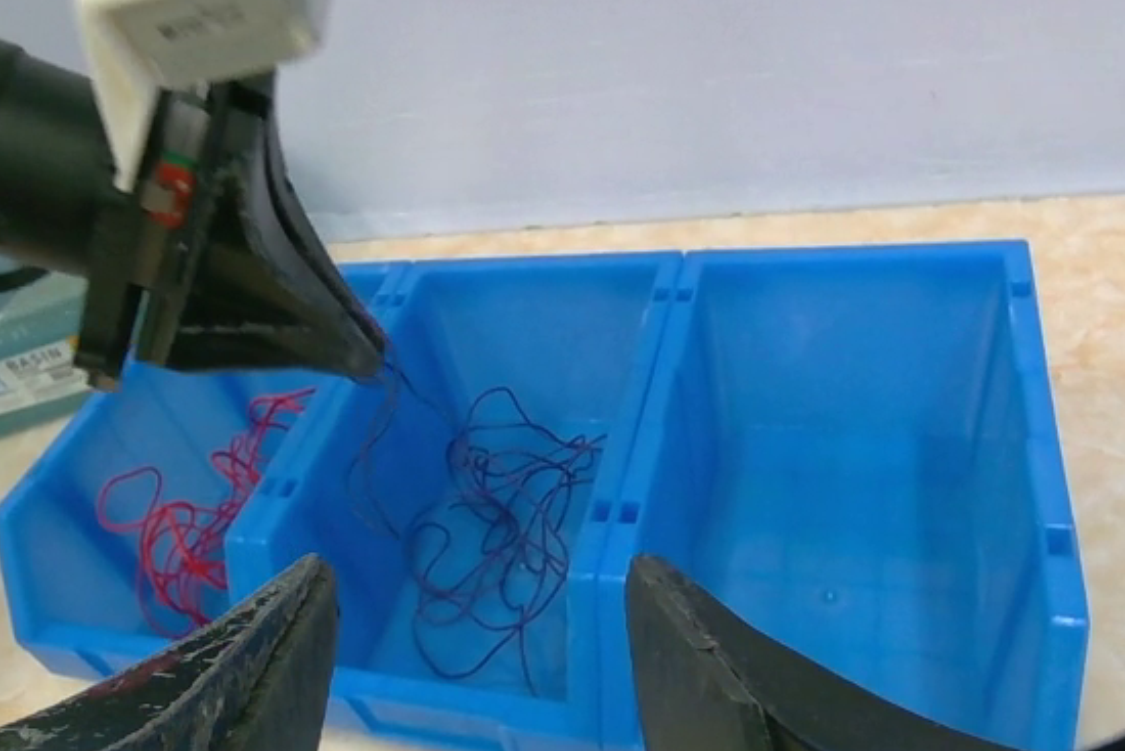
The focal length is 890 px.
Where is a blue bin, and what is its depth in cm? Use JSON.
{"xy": [847, 483], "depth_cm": 45.4}
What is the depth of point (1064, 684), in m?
0.27
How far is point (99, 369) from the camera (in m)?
0.27
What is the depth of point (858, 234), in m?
0.61
